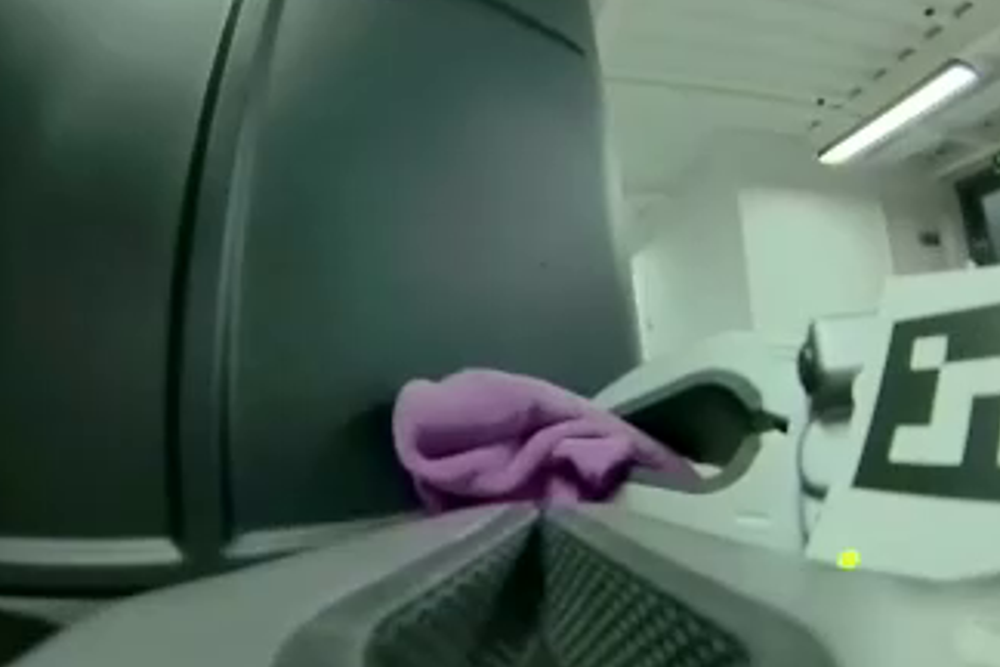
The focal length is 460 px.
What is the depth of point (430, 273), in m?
0.223
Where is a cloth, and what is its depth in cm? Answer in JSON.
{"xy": [498, 436], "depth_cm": 18.5}
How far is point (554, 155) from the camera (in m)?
0.303
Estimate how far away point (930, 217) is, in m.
3.269
